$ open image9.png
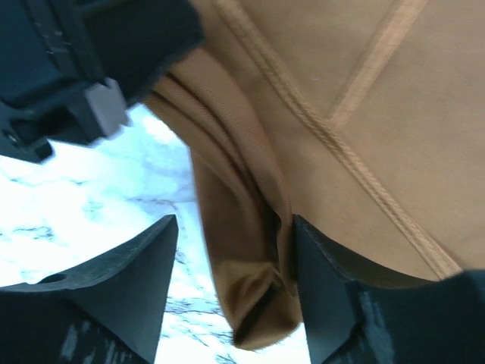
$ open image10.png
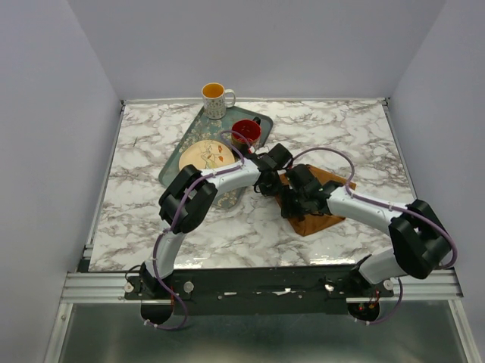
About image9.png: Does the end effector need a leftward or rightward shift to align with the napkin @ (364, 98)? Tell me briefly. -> Right, as far as I can tell.
